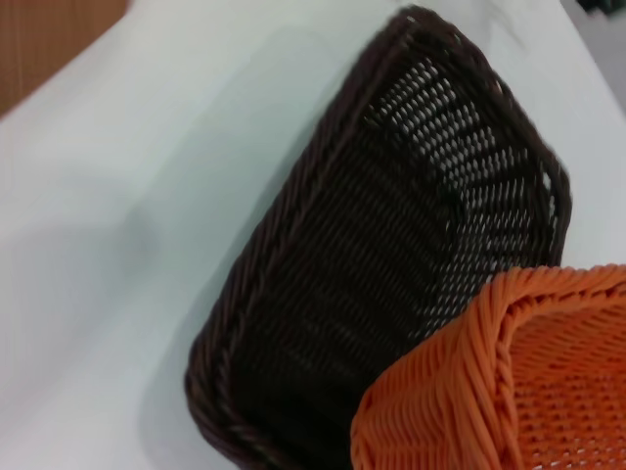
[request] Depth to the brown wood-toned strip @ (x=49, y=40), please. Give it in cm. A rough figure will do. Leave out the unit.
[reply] 30
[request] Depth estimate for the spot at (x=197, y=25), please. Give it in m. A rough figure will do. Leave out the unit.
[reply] 0.38
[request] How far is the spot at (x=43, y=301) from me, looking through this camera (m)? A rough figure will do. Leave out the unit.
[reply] 0.30
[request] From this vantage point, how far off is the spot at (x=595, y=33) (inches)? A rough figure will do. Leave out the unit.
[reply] 28
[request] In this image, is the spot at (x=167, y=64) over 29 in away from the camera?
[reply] no
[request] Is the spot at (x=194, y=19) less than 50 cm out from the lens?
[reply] yes
